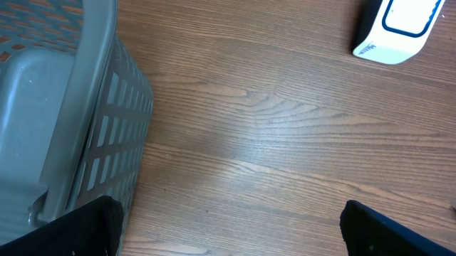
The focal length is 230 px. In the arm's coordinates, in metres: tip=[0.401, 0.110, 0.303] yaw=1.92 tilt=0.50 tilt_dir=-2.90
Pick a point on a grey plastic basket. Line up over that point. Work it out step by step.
Grey plastic basket: at (76, 94)
Spot straight below the gripper: (217, 155)
Error right in the picture ≈ -0.075 m
Error up in the picture ≈ 0.051 m
Picture right, in the arm's axes = (cos(yaw), sin(yaw)) = (cos(1.92), sin(1.92)) = (-0.342, 0.940)
Picture up, in the arm's axes = (-sin(yaw), cos(yaw)) = (-0.940, -0.342)
Move = error right × picture right + error up × picture up = -0.075 × (-0.342, 0.940) + 0.051 × (-0.940, -0.342) = (-0.022, -0.088) m
New position = tip + move = (0.401, 0.110) + (-0.022, -0.088) = (0.379, 0.022) m
Distance to move = √((-0.022)² + (-0.088)²) = 0.091 m
Lined up already (within 0.02 m)? 0.091 ≥ 0.02, so no
